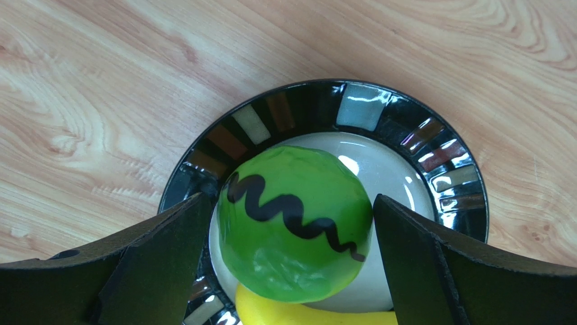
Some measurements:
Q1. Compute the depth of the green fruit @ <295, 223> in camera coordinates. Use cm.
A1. About 11.6 cm.

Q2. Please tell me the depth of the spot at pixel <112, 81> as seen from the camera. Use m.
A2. About 0.181 m.

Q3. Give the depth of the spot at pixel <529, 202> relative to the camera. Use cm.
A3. About 22.9 cm.

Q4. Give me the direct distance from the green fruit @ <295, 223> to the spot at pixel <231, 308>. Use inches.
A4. About 5.2 in.

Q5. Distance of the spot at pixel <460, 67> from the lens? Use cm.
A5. About 19.6 cm.

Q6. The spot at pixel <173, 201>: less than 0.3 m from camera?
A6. Yep.

